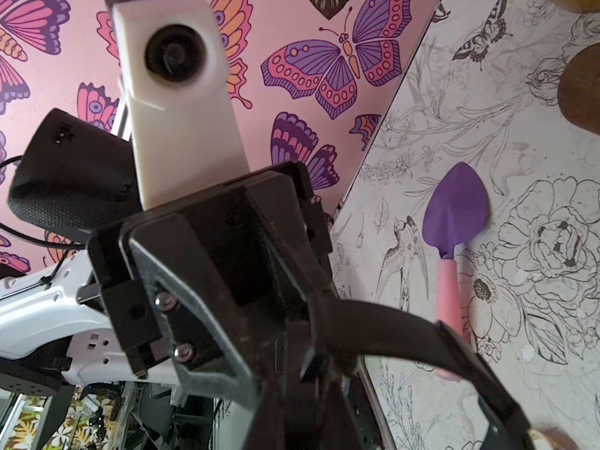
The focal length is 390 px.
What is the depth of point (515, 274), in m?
0.342
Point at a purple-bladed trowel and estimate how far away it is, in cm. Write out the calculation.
Location: (457, 212)
Edges: (437, 303), (468, 165)
Span in the image = √((468 − 437)² + (303 − 165)²) = 141 px
Actual span ≈ 14.6 cm
Distance = focal length × actual span / span in the image = 390 × 14.6 / 141 = 40.4 cm
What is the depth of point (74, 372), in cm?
42.1
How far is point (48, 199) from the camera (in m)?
0.210
